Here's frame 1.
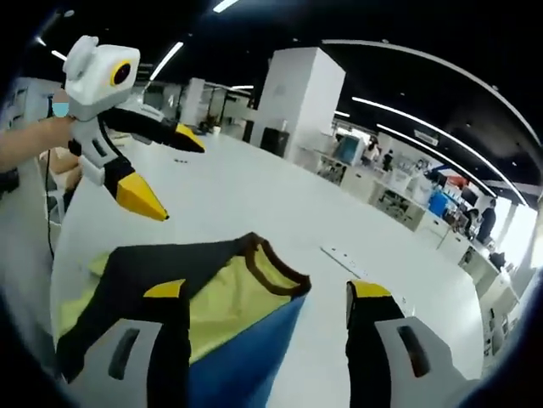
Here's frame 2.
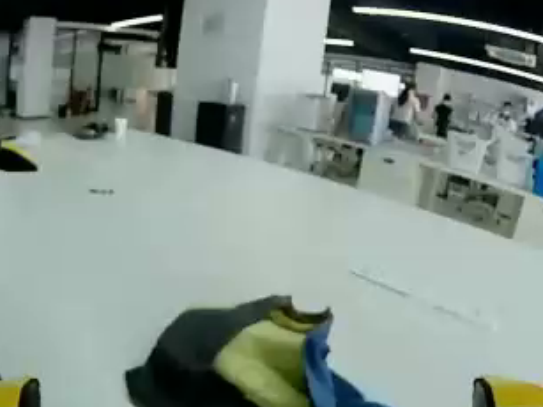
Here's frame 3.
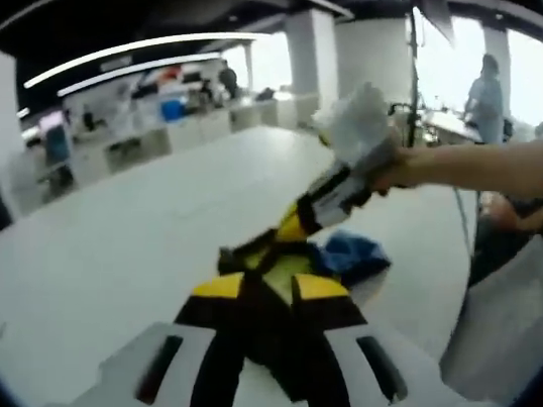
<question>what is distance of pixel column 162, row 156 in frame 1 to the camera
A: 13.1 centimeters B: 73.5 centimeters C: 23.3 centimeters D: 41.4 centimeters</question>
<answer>B</answer>
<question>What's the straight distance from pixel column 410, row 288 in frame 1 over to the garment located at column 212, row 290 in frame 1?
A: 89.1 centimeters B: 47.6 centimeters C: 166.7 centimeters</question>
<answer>B</answer>
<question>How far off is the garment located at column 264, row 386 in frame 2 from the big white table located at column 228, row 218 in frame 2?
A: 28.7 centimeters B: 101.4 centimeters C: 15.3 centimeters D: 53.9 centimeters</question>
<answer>D</answer>
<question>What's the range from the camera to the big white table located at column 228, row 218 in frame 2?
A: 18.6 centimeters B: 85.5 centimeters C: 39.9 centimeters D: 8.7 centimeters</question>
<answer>B</answer>
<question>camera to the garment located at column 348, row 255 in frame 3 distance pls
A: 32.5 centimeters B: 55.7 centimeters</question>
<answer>A</answer>
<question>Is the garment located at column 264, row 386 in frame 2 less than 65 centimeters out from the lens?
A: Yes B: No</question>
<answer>A</answer>
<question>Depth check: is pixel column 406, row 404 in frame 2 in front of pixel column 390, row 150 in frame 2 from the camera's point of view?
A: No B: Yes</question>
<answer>B</answer>
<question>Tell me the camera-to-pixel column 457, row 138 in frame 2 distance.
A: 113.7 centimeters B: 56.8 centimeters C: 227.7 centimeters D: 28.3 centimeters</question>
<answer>C</answer>
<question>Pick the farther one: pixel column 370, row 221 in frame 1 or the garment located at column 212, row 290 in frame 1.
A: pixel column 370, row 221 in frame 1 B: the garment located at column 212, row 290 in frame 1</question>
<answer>A</answer>
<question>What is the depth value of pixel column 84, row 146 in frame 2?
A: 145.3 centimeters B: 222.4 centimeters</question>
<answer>A</answer>
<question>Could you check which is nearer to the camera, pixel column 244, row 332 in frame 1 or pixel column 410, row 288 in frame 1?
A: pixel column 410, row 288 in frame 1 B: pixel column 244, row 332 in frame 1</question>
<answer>B</answer>
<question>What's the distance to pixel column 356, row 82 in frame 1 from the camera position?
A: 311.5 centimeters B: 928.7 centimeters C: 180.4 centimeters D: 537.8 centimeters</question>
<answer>A</answer>
